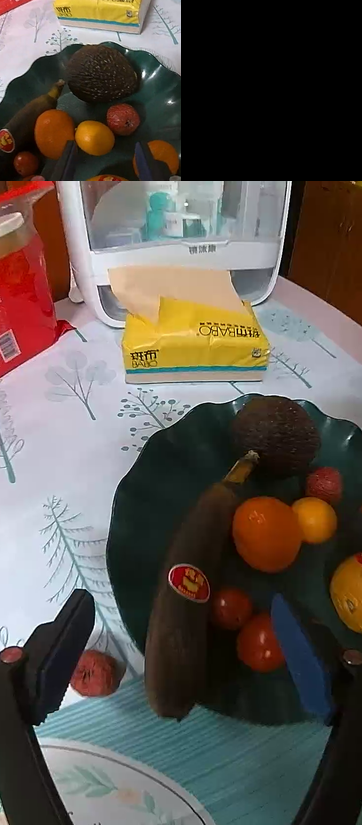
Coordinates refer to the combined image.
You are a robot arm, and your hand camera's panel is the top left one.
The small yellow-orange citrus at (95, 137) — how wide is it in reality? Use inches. 1.4
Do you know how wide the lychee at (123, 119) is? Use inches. 1.1
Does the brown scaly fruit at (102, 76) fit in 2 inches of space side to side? Nope.
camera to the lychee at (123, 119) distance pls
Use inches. 6.5
